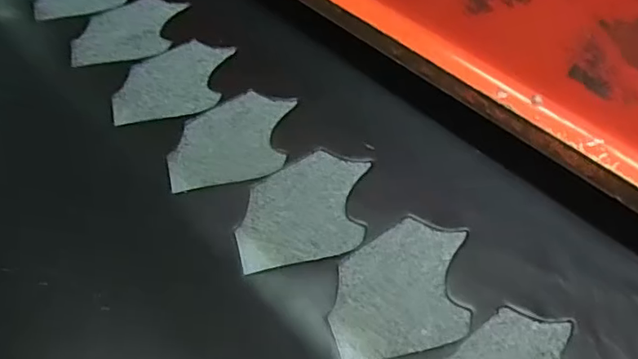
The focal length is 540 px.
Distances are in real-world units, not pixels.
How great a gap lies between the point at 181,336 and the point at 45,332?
0.160 m

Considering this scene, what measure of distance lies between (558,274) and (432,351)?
0.402 feet

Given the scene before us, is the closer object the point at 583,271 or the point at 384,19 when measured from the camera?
the point at 583,271

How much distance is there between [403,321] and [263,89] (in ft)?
0.889

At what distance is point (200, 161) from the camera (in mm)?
491

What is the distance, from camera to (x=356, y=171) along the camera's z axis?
48.8 cm

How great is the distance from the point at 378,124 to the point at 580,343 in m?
0.247

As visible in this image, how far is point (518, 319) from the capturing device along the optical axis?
16.00 inches

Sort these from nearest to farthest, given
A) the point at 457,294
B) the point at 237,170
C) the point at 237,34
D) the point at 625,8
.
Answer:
the point at 625,8 < the point at 457,294 < the point at 237,170 < the point at 237,34

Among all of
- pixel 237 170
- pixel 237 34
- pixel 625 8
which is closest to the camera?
pixel 625 8

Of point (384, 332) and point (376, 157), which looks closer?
point (384, 332)

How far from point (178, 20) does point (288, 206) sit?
0.925 ft

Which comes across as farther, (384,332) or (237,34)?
(237,34)

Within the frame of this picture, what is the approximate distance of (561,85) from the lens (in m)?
0.422

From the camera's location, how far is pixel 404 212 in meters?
0.463

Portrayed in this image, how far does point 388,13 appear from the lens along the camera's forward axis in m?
0.506

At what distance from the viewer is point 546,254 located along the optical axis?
1.435ft

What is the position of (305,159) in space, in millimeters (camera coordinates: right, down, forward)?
(-12, -18, 497)

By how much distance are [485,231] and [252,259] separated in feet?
0.639

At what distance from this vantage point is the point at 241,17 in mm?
596

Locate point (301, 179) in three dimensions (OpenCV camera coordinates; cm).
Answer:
(-1.6, 0.0, 48.3)

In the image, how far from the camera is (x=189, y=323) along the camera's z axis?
1.323 ft

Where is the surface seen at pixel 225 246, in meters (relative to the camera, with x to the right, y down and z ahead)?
(-0.075, 0.054, 0.436)
